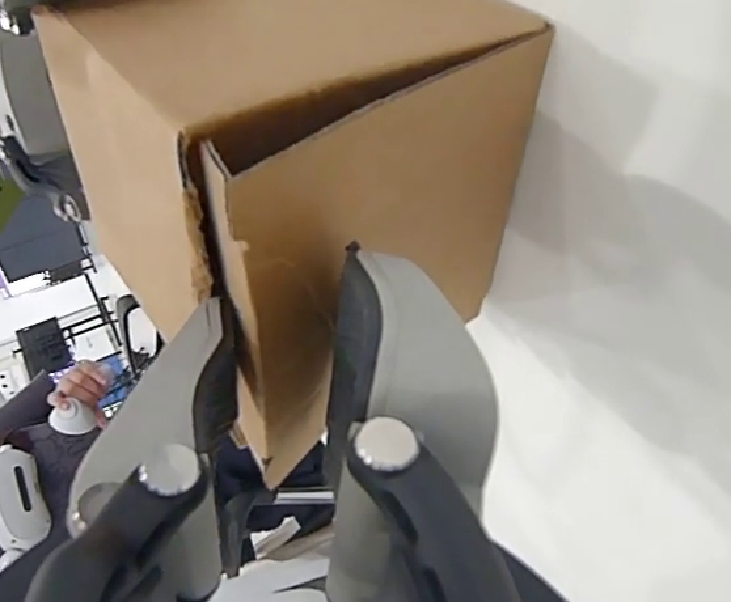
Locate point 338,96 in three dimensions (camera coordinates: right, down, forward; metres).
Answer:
(-0.005, -0.034, 0.101)

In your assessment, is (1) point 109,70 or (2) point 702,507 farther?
(2) point 702,507

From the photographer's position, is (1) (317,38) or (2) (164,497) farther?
(1) (317,38)

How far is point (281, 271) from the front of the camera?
0.108 metres

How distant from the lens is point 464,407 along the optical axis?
9.3cm

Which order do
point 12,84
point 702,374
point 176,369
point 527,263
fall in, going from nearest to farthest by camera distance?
point 176,369, point 702,374, point 527,263, point 12,84

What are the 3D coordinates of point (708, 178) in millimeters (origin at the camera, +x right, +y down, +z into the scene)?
(56, -20, 106)

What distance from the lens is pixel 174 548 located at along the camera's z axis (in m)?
0.078

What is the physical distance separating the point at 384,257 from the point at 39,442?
102.0 cm

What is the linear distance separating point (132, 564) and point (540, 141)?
0.111 metres

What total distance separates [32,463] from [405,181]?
3.269 ft

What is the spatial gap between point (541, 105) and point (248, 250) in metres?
0.070

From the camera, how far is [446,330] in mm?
99

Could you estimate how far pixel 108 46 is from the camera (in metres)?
0.110

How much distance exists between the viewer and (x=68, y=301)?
5.750 metres

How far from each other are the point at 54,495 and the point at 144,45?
3.158ft

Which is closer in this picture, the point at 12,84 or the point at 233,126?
the point at 233,126

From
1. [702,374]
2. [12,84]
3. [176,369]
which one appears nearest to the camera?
[176,369]

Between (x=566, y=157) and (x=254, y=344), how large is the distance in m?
0.073

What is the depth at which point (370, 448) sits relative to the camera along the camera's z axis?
83mm

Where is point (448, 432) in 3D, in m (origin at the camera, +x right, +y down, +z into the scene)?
(0.011, 0.019, 0.091)

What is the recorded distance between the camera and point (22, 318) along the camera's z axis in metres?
5.674

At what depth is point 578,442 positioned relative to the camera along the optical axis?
0.167m
